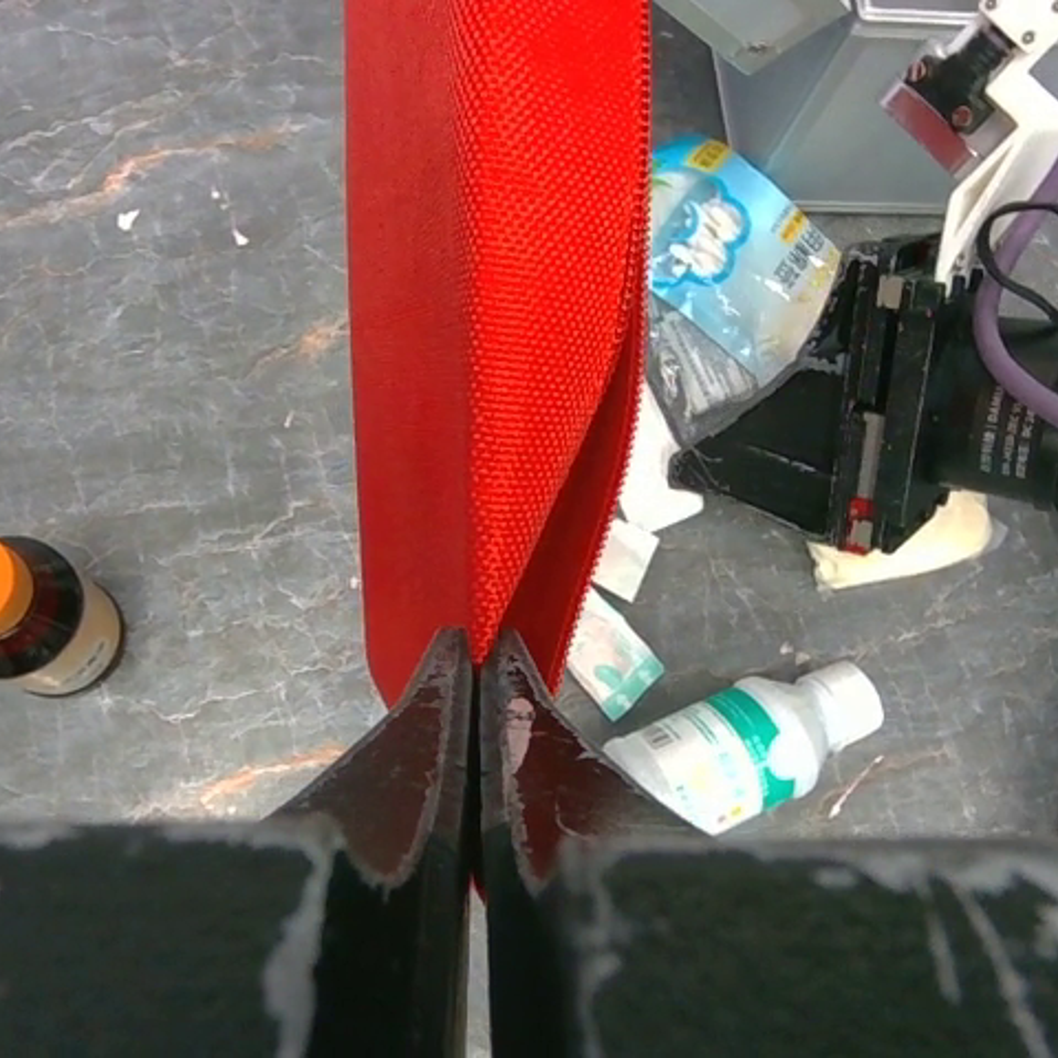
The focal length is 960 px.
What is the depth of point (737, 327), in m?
0.40
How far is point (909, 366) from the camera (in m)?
0.28
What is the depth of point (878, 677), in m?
0.39
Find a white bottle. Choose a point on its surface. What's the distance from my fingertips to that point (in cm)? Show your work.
Where the fingertips would meet: at (478, 651), depth ≈ 14.9 cm
White bottle: at (726, 759), depth ≈ 32.5 cm
Ahead = object depth − fingertip depth = 32.5 − 14.9 = 17.6 cm
Right of the fingertips ≈ 8.2 cm
Down from the fingertips ≈ 5.9 cm
Distance = √(ahead² + right² + down²) = √(17.6² + 8.2² + 5.9²) = 20.3 cm
